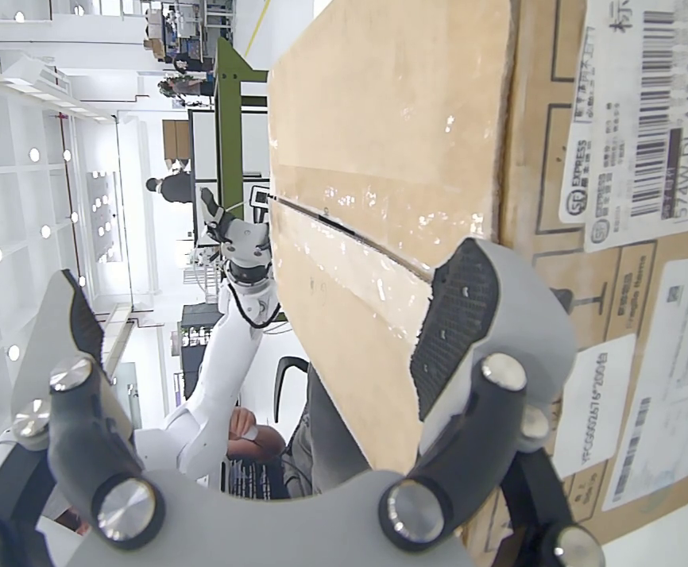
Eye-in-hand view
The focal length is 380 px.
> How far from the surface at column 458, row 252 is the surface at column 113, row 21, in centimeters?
644.4
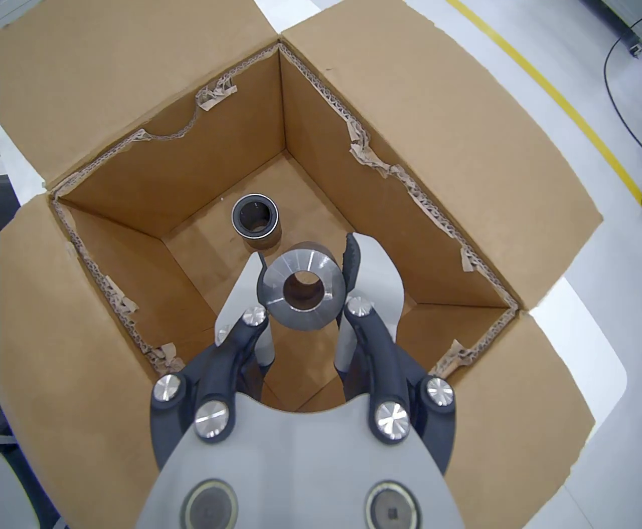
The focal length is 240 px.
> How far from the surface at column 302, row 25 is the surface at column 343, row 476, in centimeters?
29.0
